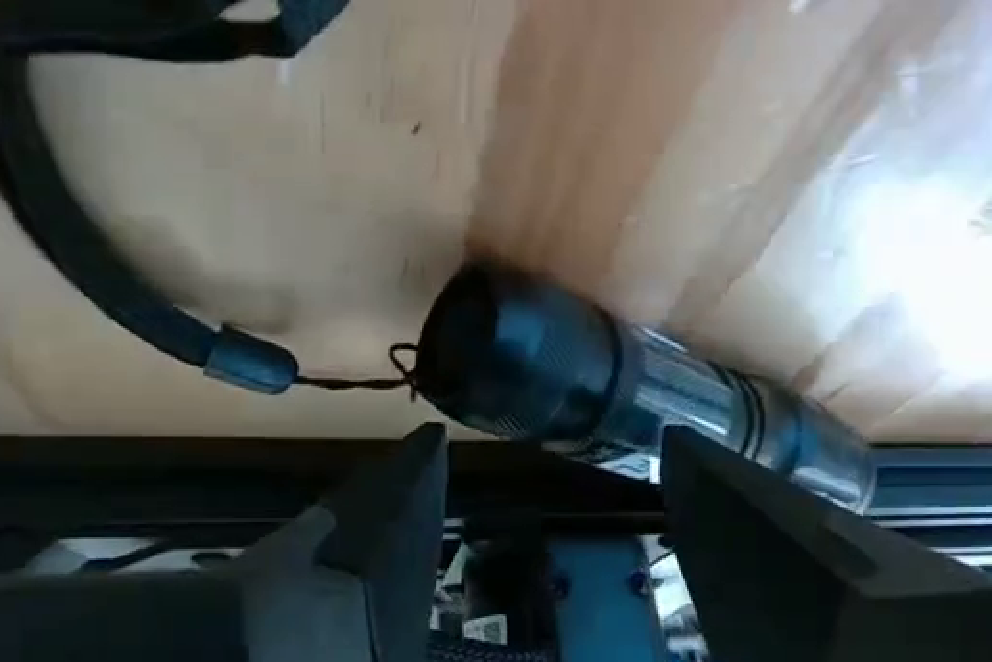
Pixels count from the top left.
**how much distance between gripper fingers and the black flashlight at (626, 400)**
14 millimetres

